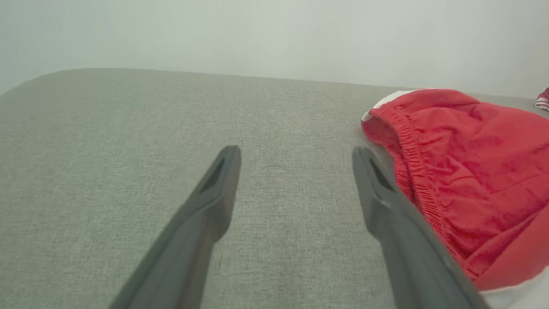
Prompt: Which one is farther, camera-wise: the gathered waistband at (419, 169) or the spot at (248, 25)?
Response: The spot at (248, 25) sits farther back.

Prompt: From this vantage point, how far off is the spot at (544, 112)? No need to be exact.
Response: It's about 18 in away.

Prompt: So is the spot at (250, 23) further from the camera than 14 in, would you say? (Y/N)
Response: Y

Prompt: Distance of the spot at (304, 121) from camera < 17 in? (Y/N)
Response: Y

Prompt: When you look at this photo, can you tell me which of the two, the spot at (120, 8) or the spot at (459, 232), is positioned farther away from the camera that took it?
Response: The spot at (120, 8), I'd say.

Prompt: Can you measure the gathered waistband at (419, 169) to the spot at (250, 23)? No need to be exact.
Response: 18 in or so.

